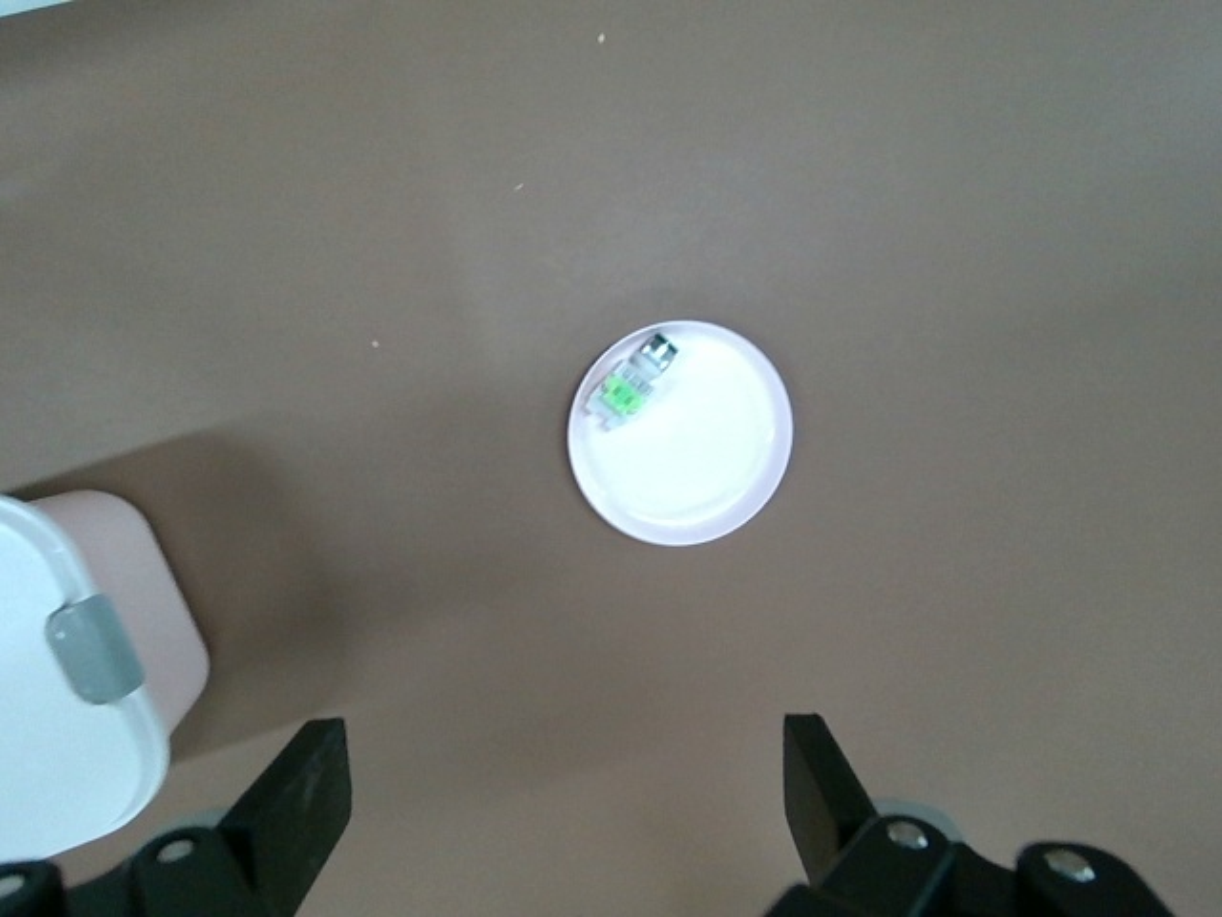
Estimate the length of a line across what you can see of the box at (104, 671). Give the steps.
True span ≈ 23.0 cm
Edges: (104, 495), (104, 833)
Span in pixels = 833 - 495 = 338 px
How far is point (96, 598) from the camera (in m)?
0.453
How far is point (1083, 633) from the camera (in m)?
0.691
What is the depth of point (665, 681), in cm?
65.8
